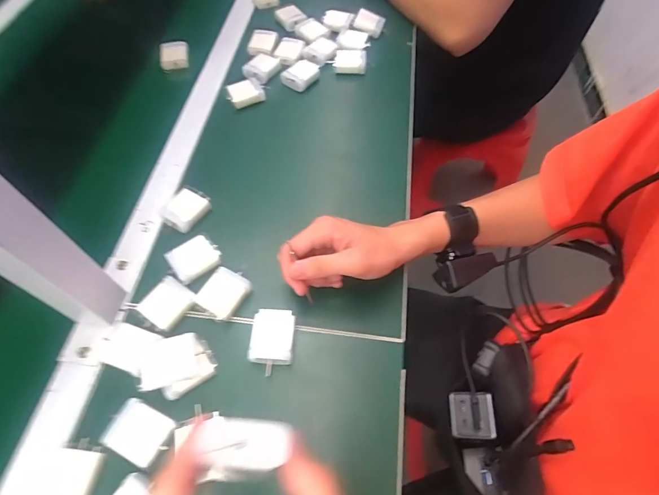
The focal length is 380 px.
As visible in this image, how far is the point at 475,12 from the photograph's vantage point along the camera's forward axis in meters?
0.589

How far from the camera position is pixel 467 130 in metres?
0.871

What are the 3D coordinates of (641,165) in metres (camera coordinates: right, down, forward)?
(0.274, -0.072, 0.332)

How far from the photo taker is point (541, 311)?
537 millimetres

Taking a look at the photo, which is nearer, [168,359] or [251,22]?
[168,359]

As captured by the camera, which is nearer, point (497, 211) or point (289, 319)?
point (289, 319)

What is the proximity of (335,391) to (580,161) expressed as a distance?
34.1 cm

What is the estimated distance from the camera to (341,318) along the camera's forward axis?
42.3 centimetres

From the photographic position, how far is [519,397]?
1.313 feet

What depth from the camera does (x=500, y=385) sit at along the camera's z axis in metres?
0.425

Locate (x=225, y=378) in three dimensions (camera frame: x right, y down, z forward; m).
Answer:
(-0.101, 0.128, 0.368)

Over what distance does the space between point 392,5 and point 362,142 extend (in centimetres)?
33.0

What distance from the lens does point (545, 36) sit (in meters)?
0.732

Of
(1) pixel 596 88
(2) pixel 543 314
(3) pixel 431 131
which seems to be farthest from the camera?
(1) pixel 596 88

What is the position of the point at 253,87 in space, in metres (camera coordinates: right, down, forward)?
(-0.114, -0.239, 0.567)

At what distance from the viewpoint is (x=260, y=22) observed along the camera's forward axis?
64.4cm

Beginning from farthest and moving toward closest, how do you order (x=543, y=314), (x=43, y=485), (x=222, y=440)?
(x=543, y=314) → (x=43, y=485) → (x=222, y=440)

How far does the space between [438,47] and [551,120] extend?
139.4 cm

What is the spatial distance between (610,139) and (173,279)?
0.457 meters

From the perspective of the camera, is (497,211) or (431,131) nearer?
(497,211)

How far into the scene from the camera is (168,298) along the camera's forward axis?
393 millimetres

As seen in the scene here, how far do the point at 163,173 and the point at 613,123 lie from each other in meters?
0.514

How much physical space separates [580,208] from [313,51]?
0.455 metres
